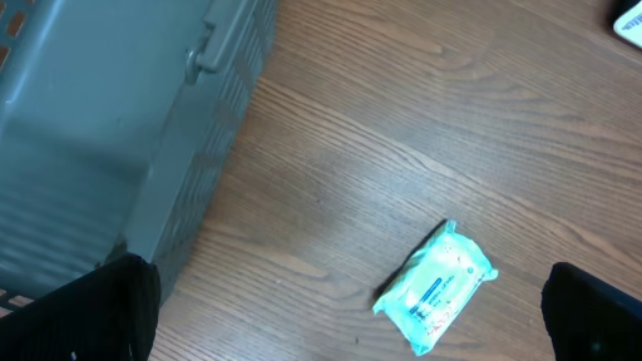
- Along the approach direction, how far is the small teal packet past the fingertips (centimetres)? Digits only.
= 25.1
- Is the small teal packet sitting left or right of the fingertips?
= right
